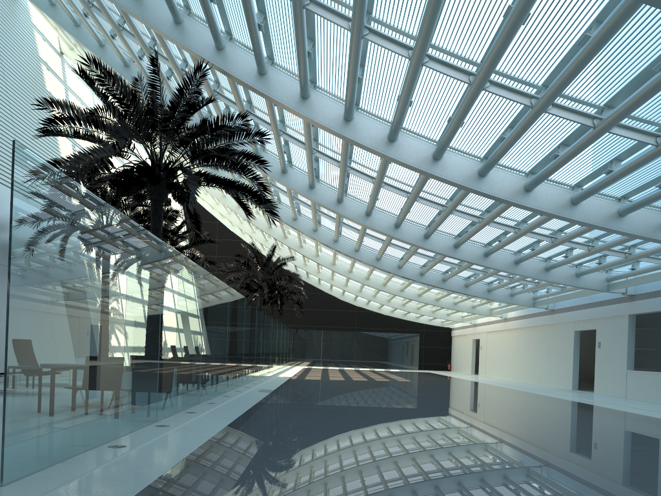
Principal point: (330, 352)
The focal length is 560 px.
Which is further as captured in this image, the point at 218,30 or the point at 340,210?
the point at 340,210

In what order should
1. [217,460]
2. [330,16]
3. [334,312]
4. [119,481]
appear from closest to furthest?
[119,481] < [217,460] < [330,16] < [334,312]

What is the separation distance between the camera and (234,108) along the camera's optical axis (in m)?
14.2

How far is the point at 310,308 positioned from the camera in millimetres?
42000

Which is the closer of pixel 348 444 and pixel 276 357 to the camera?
pixel 348 444

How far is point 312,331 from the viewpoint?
4067 centimetres

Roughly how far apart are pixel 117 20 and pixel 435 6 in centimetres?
1074

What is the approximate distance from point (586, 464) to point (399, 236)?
11.8 metres

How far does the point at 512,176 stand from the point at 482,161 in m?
0.66

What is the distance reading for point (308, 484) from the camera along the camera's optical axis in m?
4.91

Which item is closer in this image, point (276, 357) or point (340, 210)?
point (340, 210)

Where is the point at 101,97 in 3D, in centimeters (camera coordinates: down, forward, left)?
(-495, 1091, 444)

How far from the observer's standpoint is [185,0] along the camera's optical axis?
35.6 feet

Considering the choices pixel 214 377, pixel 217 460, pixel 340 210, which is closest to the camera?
pixel 217 460

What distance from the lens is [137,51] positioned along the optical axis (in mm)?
15630

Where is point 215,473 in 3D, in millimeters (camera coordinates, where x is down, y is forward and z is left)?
(1117, 5202, 1065)

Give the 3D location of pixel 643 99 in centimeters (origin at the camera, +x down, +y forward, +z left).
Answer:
(-318, 708, -394)

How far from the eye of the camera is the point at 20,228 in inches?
174

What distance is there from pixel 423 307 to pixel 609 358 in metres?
15.8

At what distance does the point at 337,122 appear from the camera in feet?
36.3

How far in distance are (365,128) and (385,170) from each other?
6.45 feet

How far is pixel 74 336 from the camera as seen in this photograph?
5.44 metres

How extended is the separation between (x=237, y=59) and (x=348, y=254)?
12.6m
